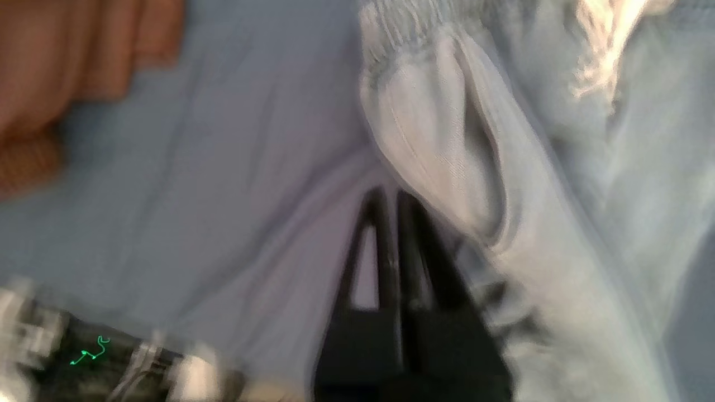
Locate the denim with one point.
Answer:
[447, 156]

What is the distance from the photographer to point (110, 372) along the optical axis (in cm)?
32.7

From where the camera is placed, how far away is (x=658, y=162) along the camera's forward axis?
0.671 feet

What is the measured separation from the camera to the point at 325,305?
0.284 meters

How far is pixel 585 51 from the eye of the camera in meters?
0.183

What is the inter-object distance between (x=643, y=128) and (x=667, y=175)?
33 millimetres

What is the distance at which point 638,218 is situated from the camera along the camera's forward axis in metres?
0.203

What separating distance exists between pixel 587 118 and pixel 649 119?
0.154ft

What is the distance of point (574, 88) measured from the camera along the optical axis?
183mm

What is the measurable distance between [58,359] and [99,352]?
0.039 metres

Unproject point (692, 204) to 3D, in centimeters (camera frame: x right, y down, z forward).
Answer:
(19.0, 0.1, 20.2)

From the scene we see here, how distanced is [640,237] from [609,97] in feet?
0.267

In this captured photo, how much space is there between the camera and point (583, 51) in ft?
0.601

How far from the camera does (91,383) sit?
1.087 ft

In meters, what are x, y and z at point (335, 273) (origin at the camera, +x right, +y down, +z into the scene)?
(-0.018, 0.055, 0.277)
